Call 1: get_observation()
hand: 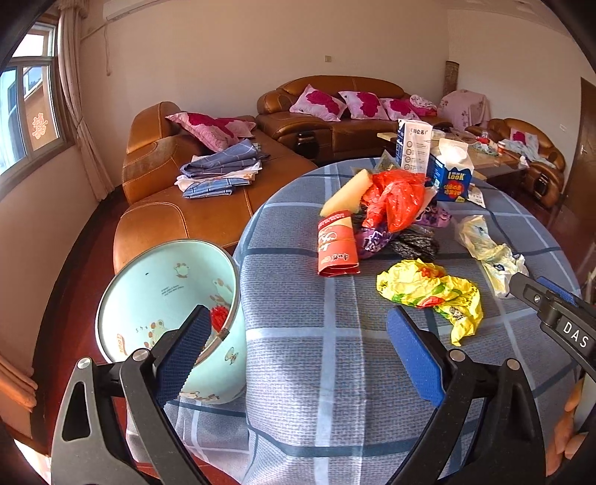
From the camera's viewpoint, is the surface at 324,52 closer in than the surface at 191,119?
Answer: No.
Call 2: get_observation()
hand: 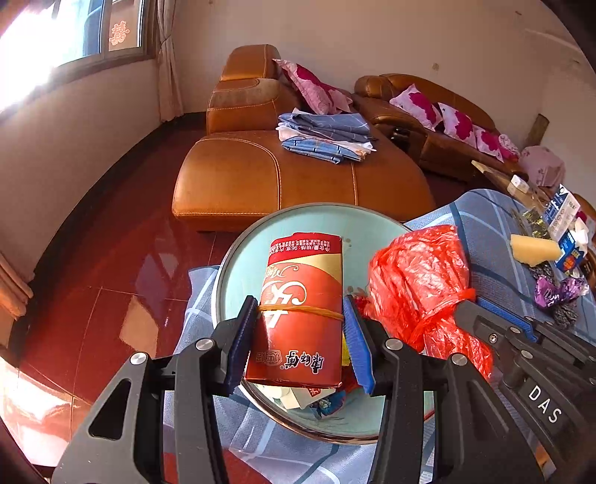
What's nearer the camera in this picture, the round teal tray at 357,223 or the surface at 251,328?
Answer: The surface at 251,328.
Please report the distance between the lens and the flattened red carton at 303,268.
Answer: Approximately 12.4 centimeters.
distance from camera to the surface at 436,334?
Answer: Approximately 12.2 centimeters.
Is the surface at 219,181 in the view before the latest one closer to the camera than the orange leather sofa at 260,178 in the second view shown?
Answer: No.
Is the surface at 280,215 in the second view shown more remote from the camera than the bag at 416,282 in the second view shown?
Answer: Yes.
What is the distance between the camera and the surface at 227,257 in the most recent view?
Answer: Approximately 17.0 centimeters.
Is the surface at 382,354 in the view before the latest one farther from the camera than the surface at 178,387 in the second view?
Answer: Yes.
